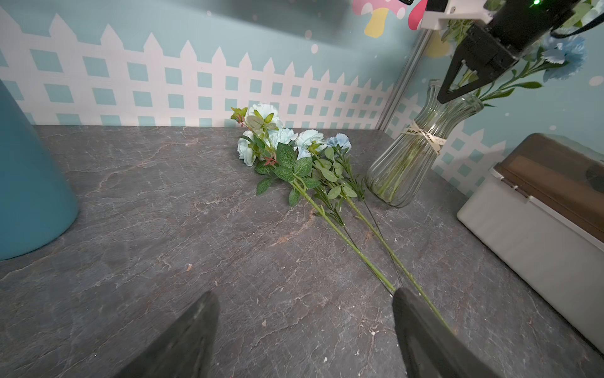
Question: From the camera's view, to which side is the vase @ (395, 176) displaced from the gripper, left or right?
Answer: right

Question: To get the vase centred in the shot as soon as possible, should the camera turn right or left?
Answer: right

